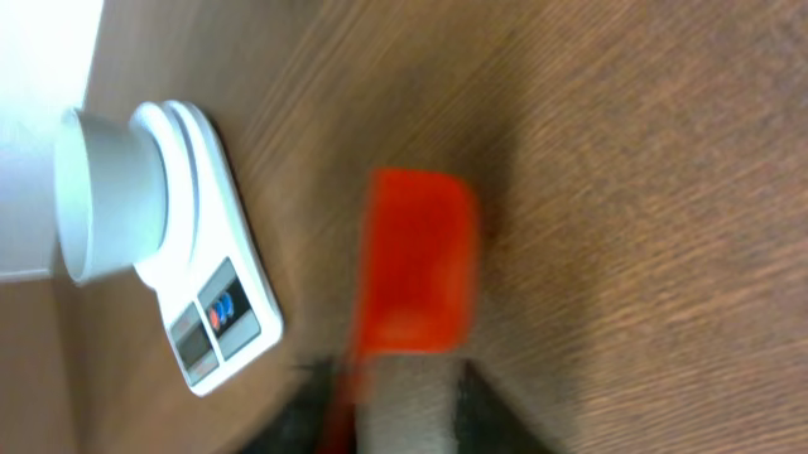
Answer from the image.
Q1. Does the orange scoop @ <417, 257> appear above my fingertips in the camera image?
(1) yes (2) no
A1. (1) yes

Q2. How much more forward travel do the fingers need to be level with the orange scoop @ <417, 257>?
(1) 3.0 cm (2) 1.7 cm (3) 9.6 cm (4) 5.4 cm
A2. (1) 3.0 cm

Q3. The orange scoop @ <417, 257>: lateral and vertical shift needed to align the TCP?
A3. right by 0.5 cm, up by 1.5 cm

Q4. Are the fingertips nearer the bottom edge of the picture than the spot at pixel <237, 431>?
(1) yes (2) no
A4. (2) no

